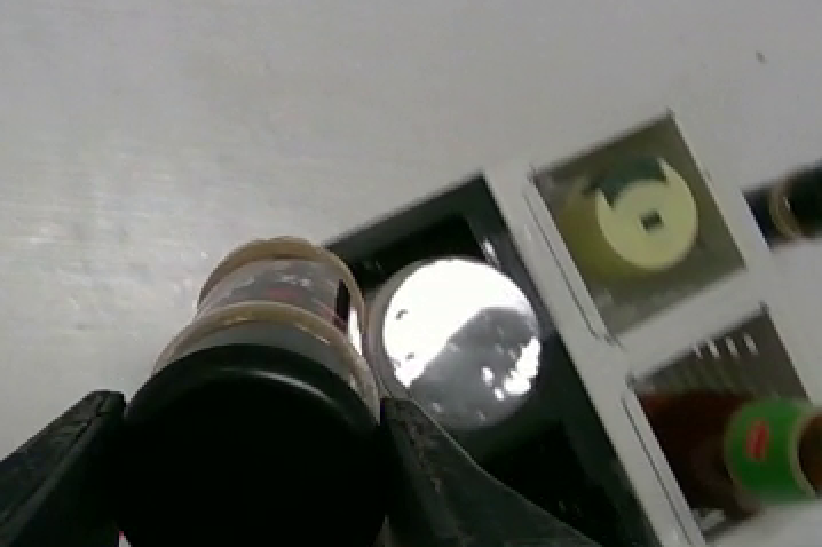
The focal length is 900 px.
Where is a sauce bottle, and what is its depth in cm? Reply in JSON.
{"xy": [743, 454], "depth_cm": 33.4}
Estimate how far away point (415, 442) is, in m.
0.120
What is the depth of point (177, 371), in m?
0.131
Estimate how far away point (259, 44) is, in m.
0.485
